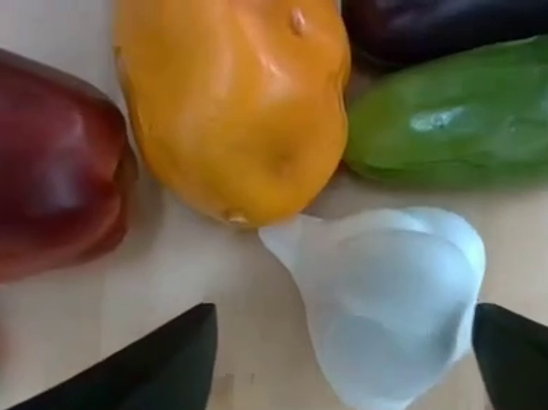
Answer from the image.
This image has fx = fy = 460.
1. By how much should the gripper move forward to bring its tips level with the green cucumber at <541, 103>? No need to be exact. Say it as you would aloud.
forty-nine millimetres
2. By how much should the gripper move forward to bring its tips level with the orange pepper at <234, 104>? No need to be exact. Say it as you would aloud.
thirteen millimetres
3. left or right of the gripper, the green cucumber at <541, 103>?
right
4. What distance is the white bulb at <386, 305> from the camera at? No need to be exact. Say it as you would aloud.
one hundred eight millimetres
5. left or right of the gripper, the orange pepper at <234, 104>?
left
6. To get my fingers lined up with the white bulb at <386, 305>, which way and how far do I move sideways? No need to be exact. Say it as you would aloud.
seven millimetres right
